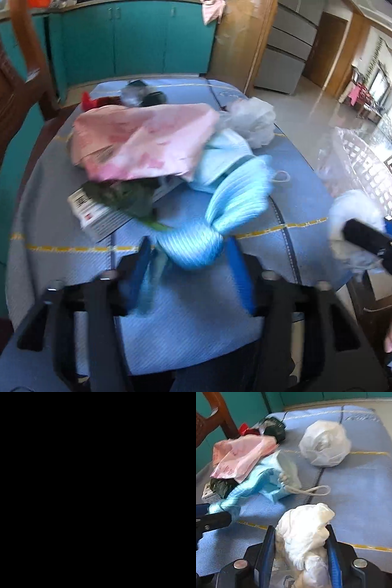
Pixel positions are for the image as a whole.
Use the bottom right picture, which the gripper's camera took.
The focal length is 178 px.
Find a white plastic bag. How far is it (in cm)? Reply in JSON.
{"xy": [324, 446], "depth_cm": 23.4}
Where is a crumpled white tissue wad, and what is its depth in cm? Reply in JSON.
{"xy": [303, 546], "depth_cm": 10.0}
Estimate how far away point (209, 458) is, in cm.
83.4
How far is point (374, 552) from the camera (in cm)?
15.5
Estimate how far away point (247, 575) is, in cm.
7.5
